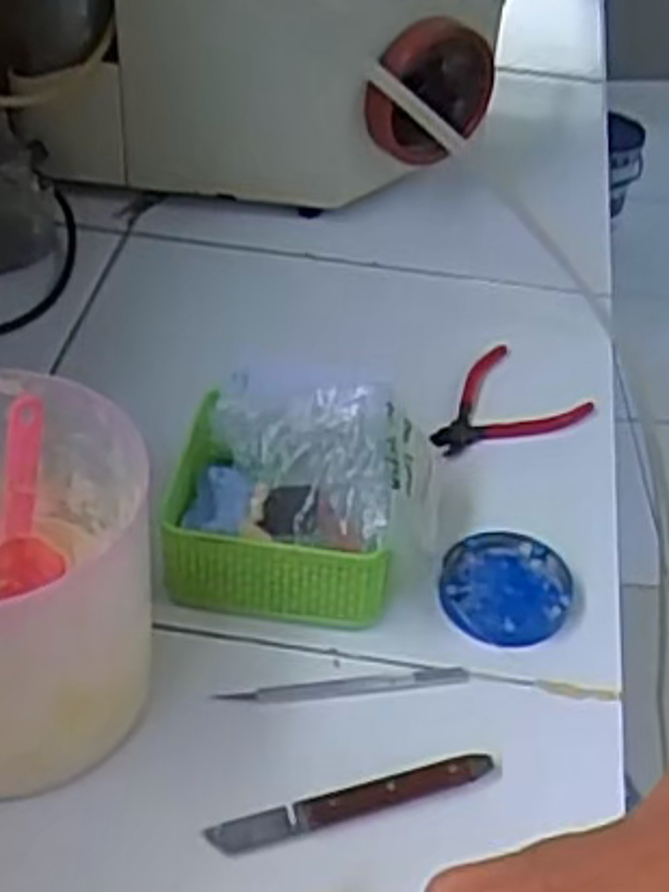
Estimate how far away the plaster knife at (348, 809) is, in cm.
61.7
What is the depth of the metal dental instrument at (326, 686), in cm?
67.6
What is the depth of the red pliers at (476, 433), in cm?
85.6
